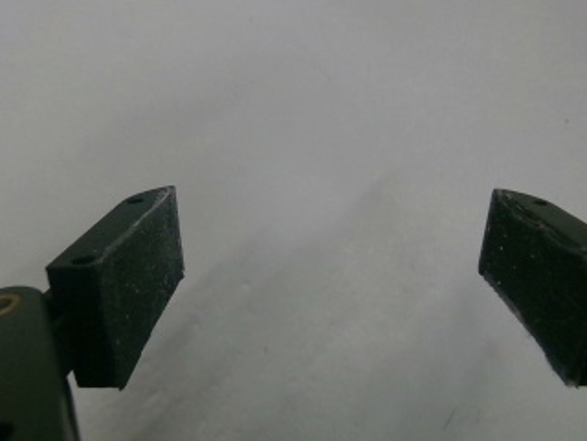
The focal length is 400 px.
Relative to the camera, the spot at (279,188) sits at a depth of 5.8 in.
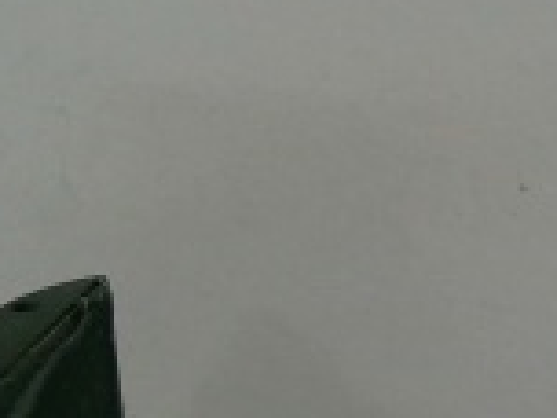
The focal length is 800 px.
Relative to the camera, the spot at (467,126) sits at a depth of 5.9 in.
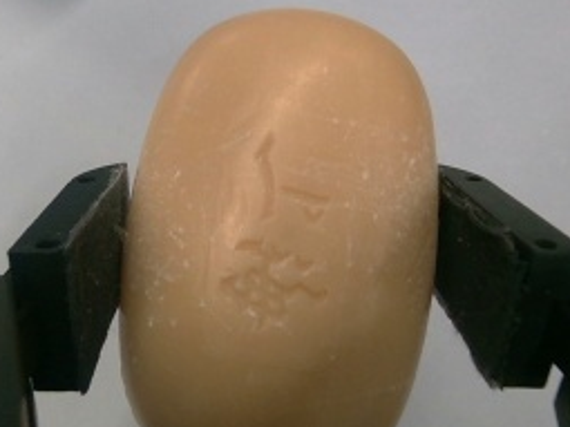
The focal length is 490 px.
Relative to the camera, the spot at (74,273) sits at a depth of 2.9 in.
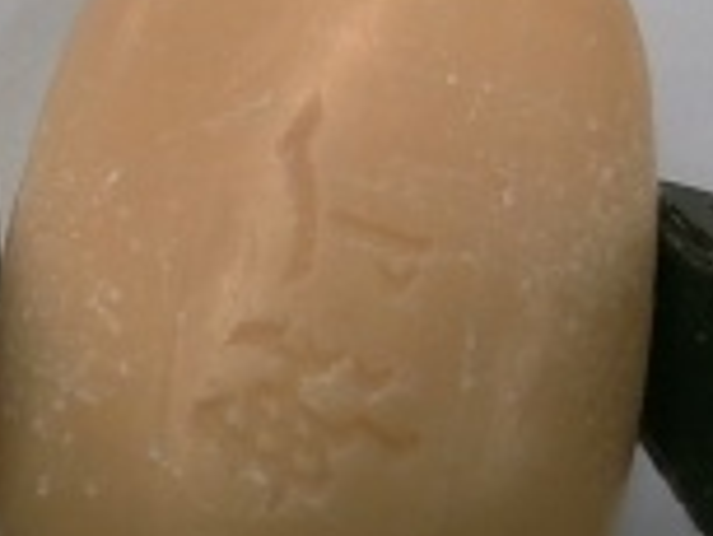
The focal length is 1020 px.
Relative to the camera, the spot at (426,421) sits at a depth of 3.1 in.
